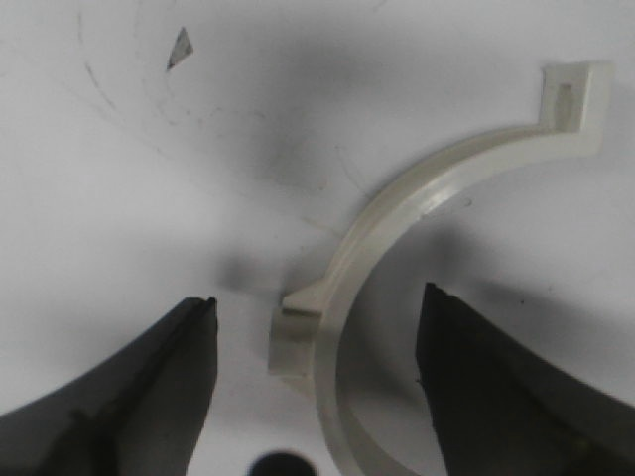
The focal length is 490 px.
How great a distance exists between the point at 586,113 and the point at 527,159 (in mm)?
18

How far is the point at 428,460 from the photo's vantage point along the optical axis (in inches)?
6.15

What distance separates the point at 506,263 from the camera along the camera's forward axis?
5.60 inches

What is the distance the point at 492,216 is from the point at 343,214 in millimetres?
42

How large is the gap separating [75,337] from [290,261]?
0.07m

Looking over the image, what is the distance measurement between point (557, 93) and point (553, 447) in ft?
0.31

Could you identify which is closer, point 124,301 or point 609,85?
point 609,85

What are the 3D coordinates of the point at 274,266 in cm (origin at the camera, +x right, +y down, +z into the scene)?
(-1.3, 1.4, 14.0)

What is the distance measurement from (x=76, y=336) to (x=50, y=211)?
3.7 cm

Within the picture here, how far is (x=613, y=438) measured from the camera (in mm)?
62

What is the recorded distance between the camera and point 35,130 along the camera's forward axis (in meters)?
0.13

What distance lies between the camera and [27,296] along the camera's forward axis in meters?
0.14

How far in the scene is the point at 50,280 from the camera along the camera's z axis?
13.9 cm

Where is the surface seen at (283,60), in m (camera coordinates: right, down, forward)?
(-0.009, -0.041, 0.128)

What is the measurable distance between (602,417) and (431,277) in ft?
0.25

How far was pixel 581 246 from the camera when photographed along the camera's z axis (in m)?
0.14

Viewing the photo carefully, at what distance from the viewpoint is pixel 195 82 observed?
128 millimetres

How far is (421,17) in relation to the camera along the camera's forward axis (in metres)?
0.13

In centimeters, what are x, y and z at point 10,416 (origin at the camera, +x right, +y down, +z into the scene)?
(-4.3, 2.8, 6.8)
